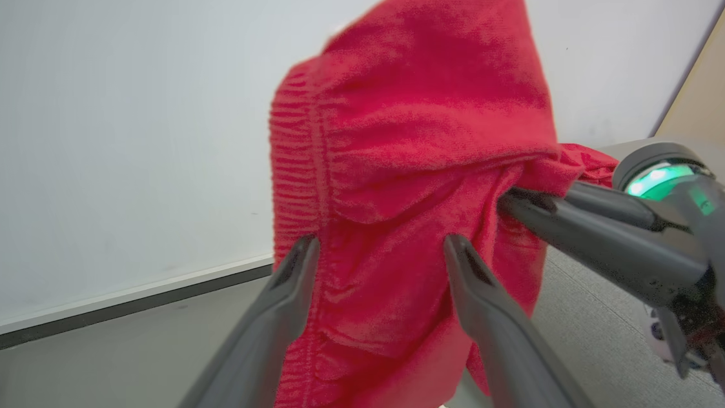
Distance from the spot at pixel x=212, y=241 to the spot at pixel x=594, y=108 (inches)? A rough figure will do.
around 50 inches
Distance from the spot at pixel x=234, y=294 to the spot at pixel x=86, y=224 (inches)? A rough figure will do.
around 13 inches
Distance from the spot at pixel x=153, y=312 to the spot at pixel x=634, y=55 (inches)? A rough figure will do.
around 63 inches
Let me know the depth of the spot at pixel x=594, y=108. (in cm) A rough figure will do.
around 106 centimeters
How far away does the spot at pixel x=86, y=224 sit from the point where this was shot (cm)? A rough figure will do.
around 58 centimeters
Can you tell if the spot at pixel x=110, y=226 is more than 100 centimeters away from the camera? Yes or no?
no
